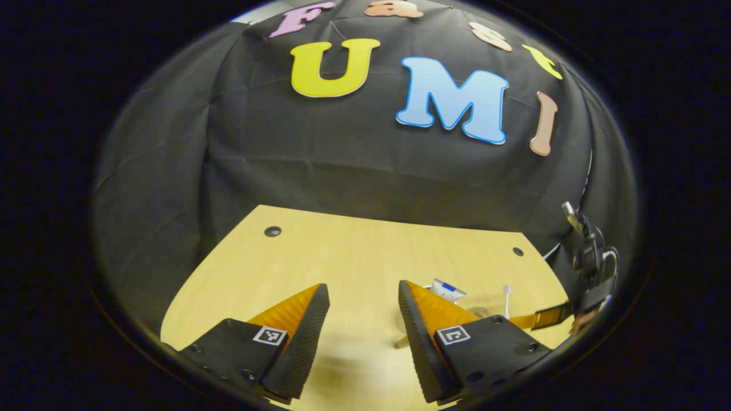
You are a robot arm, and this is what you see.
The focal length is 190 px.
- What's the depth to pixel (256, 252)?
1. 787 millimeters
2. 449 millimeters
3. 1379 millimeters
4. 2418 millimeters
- 2
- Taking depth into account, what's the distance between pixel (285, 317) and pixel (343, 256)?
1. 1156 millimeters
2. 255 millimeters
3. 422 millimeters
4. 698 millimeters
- 3
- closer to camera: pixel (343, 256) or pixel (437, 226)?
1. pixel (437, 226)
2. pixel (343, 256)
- 2
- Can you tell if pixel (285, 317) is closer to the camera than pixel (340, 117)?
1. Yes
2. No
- 1
